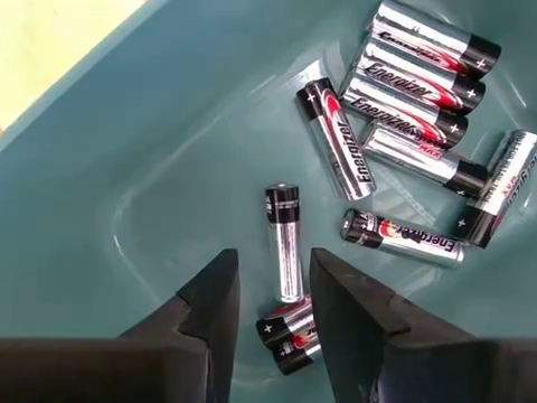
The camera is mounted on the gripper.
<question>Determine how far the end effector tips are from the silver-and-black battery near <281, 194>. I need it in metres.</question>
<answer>Roughly 0.048 metres</answer>
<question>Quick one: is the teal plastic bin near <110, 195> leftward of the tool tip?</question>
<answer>Yes</answer>
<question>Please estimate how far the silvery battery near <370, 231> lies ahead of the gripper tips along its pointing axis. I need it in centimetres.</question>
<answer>Roughly 4.0 centimetres</answer>
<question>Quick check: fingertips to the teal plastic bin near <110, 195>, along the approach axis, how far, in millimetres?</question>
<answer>Roughly 54 millimetres</answer>
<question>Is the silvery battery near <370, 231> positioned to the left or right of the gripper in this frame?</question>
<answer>Right</answer>
